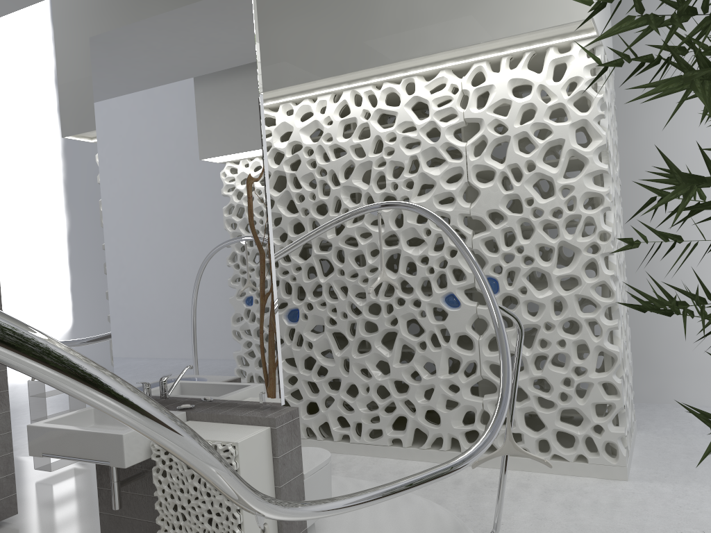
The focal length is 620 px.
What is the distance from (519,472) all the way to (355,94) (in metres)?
3.30

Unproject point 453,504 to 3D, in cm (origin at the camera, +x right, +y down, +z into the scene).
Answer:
(65, 159, 412)

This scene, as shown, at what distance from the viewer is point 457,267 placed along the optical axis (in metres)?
4.84

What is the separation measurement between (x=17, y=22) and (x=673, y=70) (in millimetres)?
10233

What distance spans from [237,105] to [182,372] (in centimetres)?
138

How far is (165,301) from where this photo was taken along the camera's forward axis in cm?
320

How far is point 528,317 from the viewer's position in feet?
15.1

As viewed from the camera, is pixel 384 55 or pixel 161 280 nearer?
pixel 161 280

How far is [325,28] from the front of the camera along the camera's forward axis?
479cm

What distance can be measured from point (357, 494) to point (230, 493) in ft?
2.92

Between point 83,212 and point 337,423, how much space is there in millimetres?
6644

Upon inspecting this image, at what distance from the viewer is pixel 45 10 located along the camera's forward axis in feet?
33.5

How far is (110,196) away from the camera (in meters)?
3.36

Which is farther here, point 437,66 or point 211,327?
point 437,66

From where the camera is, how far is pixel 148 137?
3.21 m

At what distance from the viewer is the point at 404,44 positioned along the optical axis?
450 cm

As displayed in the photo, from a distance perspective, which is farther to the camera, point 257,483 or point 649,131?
point 649,131

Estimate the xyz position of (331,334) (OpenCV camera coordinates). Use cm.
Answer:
(-21, 59, 540)

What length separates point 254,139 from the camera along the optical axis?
2.90 meters

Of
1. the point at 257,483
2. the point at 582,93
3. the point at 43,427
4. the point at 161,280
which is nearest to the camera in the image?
the point at 257,483

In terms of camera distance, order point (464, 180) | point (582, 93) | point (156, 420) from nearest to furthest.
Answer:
point (156, 420) < point (582, 93) < point (464, 180)

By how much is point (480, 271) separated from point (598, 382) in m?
1.47

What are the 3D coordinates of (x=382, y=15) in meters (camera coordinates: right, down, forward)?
(0.20, -1.86, 4.57)
